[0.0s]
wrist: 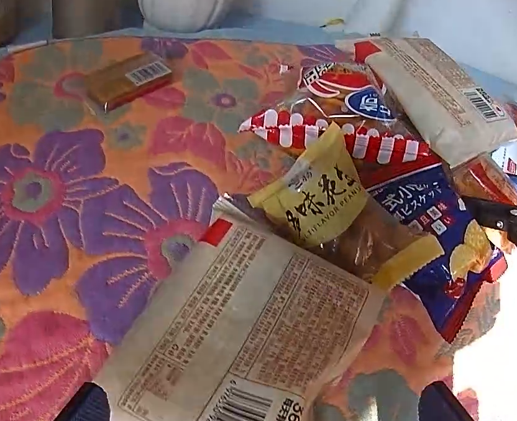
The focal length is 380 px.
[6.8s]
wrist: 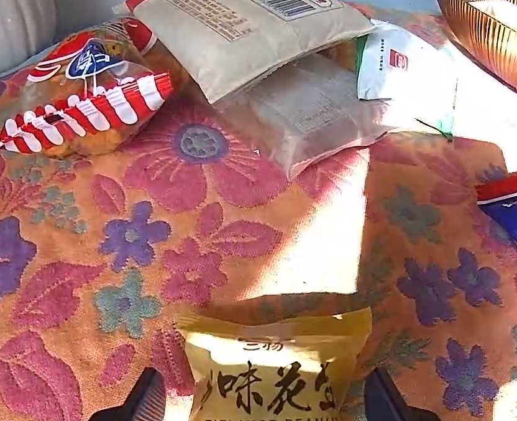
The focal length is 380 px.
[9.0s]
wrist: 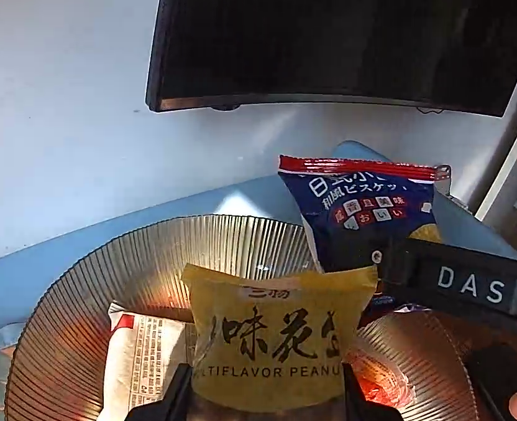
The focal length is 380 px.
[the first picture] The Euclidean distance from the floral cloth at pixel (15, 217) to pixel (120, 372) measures 115 mm.
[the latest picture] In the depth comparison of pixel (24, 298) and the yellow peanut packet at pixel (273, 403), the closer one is the yellow peanut packet at pixel (273, 403).
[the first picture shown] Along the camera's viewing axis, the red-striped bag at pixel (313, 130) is 222 mm out.
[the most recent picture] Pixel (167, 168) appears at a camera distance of 409 mm.
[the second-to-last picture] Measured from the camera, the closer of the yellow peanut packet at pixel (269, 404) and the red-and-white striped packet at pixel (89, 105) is the yellow peanut packet.
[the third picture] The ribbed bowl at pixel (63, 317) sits 203 mm from the camera.
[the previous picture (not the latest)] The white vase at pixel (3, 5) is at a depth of 242 mm.
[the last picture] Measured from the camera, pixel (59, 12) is 238 mm away.
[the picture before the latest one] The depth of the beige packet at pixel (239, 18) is 175 mm.
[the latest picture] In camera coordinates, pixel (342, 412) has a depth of 91 mm.
